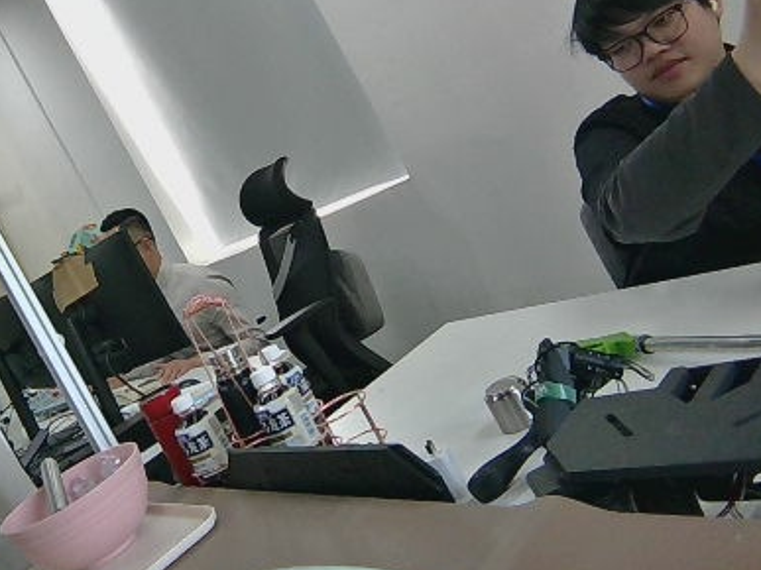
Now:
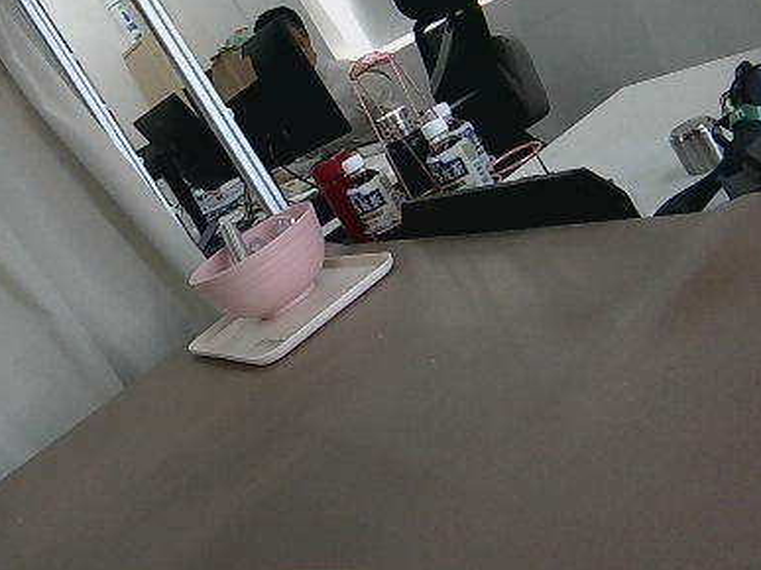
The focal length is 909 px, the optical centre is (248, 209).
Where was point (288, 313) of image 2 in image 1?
[105, 568]
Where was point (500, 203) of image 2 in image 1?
[321, 467]
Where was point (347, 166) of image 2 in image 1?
[176, 404]
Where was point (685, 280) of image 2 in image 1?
out of view
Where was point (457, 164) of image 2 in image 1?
[283, 415]
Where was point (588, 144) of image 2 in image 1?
[414, 383]
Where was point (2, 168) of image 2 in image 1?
out of view
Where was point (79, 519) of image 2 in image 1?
out of view
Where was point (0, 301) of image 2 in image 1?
out of view
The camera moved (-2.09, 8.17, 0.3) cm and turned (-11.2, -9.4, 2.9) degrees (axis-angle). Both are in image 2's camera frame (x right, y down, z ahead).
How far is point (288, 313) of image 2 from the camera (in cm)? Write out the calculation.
In image 1: (105, 568)
Lens distortion: small
With the camera's turn undone = (105, 568) rotated by (11.2, 9.4, -2.9) degrees = (272, 375)
Disparity in y = 375 - 313 = 62 px
Pixels from centre = 375 - 209 = 166 px
Depth = (focal length × move down - pixels from centre × move ahead) / disparity = (909 × 8.17 - 166 × 0.3) / 62 = (7426.53 - 49.8) / 62 = 7376.73 / 62 = 119.0 cm
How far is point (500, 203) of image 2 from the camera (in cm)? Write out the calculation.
In image 1: (321, 467)
Lens distortion: small
With the camera's turn undone = (321, 467) rotated by (11.2, 9.4, -2.9) degrees = (478, 279)
Disparity in y = 279 - 203 = 76 px
Pixels from centre = 279 - 209 = 70 px
Depth = (focal length × move down - pixels from centre × move ahead) / disparity = (909 × 8.17 - 70 × 0.3) / 76 = (7426.53 - 21) / 76 = 7405.53 / 76 = 97.4 cm
